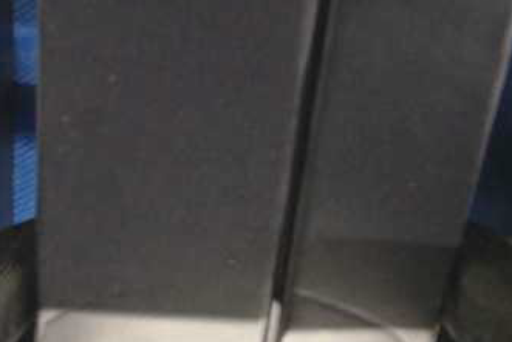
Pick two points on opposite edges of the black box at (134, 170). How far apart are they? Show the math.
Physical span: about 3.0 cm
Opposite edges: (40, 170), (291, 172)
Apparent span = sqrt((291 - 40)^2 + (172 - 170)^2) = 251 px
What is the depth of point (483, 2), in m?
0.109
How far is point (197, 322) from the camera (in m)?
0.130
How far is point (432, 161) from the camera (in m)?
0.118
